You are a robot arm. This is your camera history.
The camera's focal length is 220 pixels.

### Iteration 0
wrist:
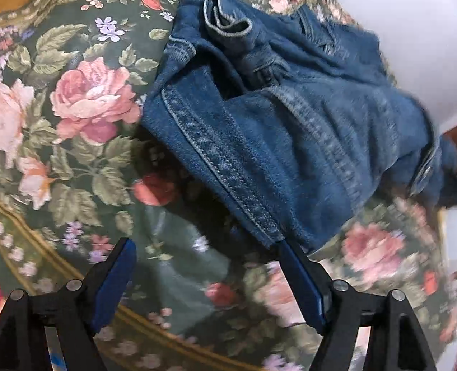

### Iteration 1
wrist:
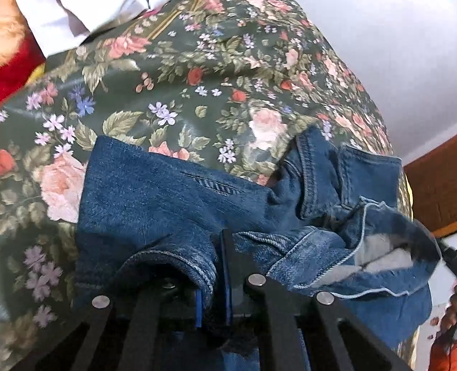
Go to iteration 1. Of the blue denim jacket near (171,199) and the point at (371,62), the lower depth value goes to the blue denim jacket near (171,199).
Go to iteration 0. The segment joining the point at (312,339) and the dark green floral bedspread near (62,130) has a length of 0.218 m.
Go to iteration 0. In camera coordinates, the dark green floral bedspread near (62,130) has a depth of 0.106 m.
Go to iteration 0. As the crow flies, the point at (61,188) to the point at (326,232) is 0.172 m.
